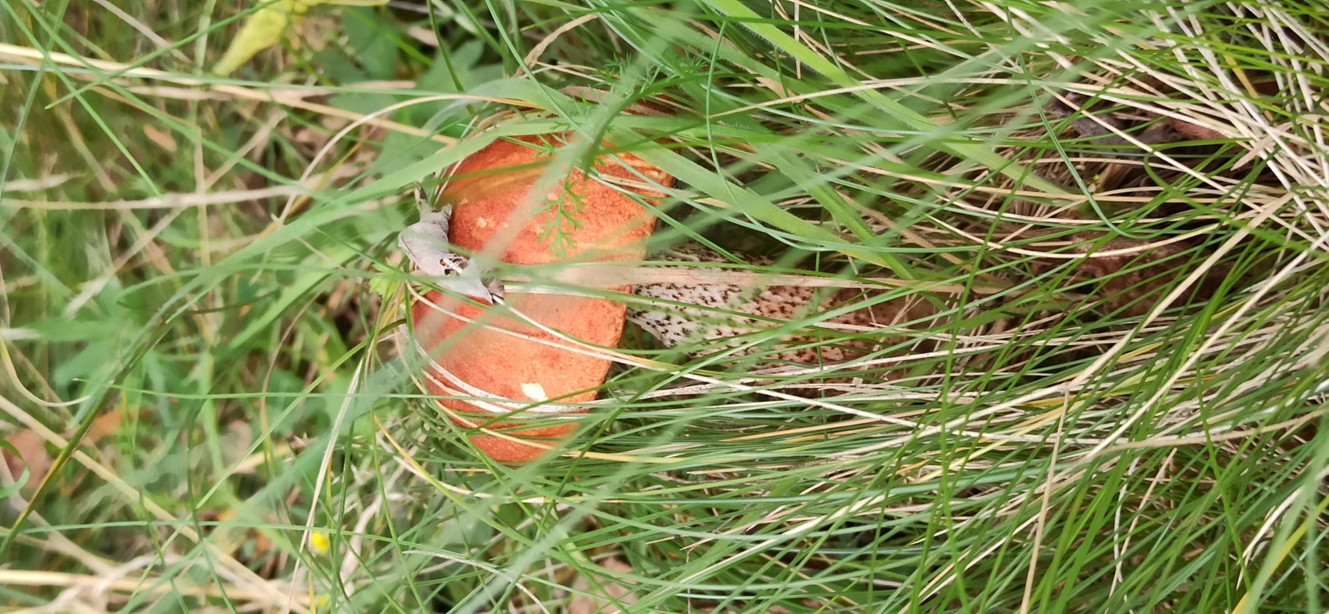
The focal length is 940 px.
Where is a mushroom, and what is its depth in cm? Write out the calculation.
Pixel: (496, 328)
Edges: (488, 453), (570, 135)
Apparent span = √((570 - 488)² + (453 - 135)²) = 328 px
Real span ≈ 9.0 cm
Depth = focal length × real span / apparent span = 940 × 9.0 / 328 = 25.8 cm
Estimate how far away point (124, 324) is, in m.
0.368
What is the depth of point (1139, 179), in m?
0.284
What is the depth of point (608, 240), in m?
0.247
